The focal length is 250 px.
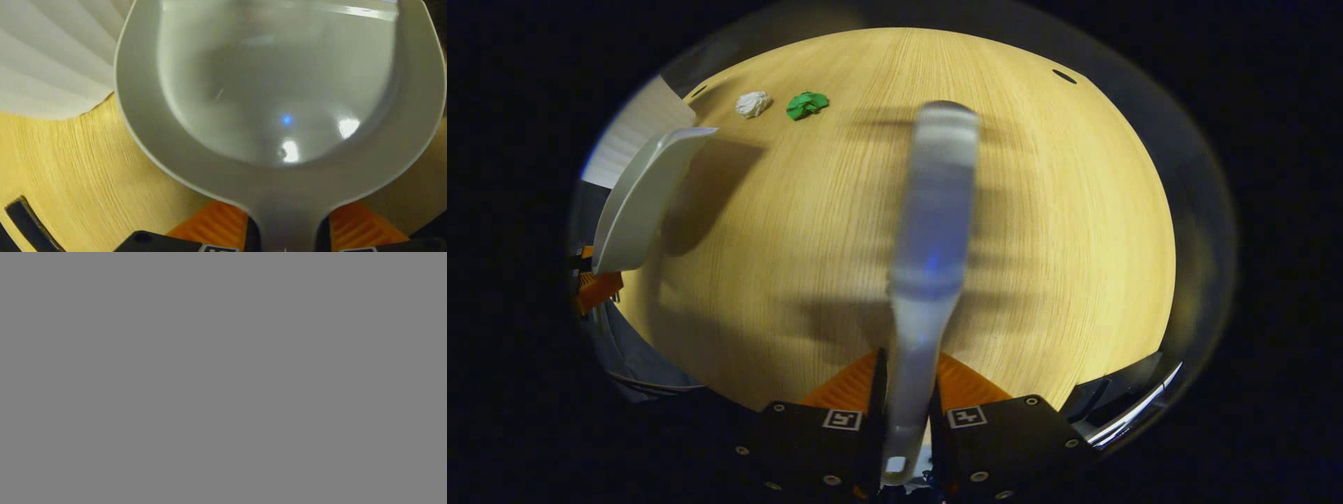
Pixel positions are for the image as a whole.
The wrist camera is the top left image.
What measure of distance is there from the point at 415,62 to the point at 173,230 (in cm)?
17.6

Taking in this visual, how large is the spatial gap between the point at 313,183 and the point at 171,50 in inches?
5.17

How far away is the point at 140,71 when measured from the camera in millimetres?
149

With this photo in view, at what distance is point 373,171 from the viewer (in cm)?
11.3

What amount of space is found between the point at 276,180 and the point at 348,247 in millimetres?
62

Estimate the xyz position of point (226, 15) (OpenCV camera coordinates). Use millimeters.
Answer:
(-1, -82, 149)

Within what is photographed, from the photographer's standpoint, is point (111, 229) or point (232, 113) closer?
point (232, 113)

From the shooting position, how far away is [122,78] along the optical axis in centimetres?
13.6

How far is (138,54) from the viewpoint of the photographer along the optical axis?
0.148 metres

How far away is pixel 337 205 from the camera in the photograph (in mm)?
104

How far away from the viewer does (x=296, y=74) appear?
147mm

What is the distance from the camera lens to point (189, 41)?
6.24 inches

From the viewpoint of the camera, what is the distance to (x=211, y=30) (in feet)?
0.506

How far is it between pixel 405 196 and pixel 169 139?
0.810 feet

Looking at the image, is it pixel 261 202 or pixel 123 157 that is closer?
pixel 261 202

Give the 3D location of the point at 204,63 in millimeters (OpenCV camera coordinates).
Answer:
(-14, -46, 158)
